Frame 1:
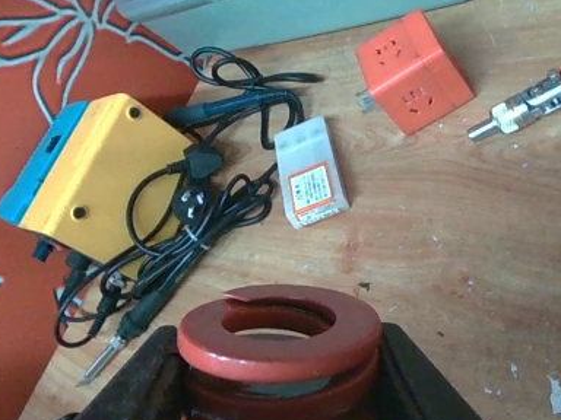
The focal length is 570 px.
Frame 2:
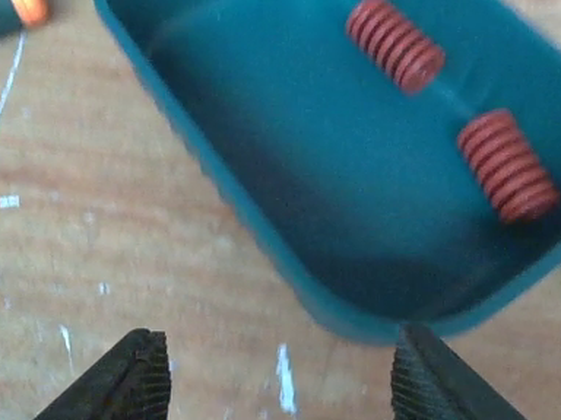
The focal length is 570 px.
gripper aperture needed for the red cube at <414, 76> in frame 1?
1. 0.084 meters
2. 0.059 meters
2.
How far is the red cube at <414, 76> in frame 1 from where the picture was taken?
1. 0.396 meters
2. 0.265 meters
1.
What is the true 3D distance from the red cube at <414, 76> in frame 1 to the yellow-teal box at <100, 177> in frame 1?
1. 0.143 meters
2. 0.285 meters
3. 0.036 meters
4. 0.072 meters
2.
